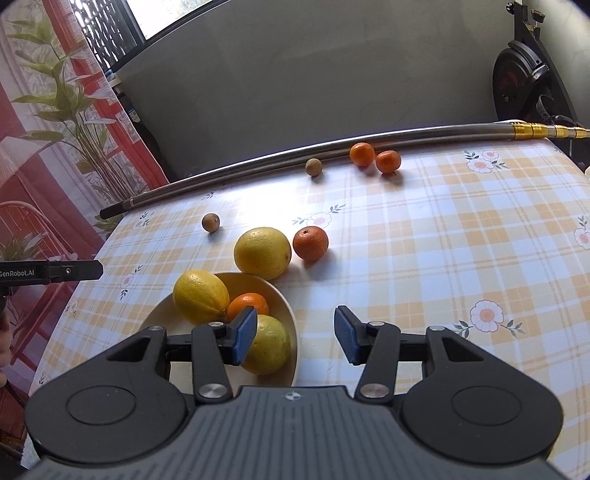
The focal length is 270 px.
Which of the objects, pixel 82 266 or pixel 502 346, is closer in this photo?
pixel 502 346

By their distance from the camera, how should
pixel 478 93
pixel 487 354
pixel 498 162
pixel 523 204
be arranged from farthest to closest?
pixel 478 93 → pixel 498 162 → pixel 523 204 → pixel 487 354

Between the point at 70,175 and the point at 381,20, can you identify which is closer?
the point at 70,175

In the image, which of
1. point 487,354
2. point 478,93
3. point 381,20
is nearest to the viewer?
point 487,354

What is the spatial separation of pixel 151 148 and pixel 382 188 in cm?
156.3

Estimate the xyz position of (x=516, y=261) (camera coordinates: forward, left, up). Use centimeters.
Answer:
(19.9, -21.2, -1.7)

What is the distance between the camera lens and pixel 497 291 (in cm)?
19.1

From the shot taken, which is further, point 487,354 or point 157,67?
point 157,67

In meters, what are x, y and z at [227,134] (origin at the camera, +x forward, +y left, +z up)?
(1.500, 0.387, 0.645)

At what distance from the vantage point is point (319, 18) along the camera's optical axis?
0.95m

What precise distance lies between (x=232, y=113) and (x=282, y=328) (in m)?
1.47

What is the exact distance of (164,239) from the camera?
0.44 meters

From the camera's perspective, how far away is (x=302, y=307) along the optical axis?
0.26 metres

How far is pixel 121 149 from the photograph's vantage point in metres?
0.85

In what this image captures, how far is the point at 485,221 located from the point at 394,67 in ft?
3.90

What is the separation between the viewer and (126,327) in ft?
1.04

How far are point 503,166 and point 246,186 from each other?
1.347 feet

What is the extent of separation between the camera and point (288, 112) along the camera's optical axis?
135.2 centimetres

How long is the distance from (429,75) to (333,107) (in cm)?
52.9

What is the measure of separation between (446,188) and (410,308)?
172mm

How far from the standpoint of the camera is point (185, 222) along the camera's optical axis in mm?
453

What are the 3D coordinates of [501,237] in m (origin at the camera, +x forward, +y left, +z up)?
(0.224, -0.213, 0.007)

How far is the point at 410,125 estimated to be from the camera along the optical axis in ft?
4.14
